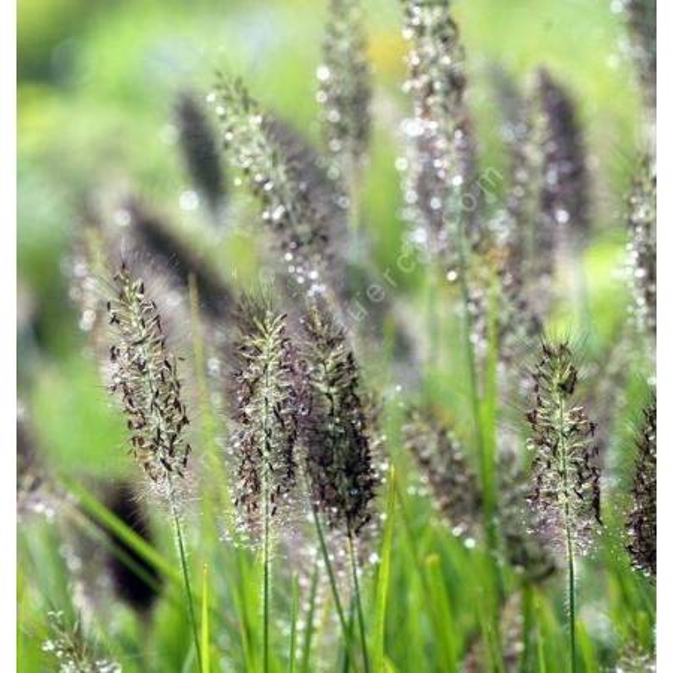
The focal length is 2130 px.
| farther object (the slender stalk located at <476, 415> | the grass plume located at <645, 498>) | The slender stalk. |
| camera range to the surface at <489, 269> | 95 cm. |
| depth reading for the fuzzy seed head located at <265, 413> | 78 cm. |
| the surface at <643, 87> distance to camera | 101 cm. |
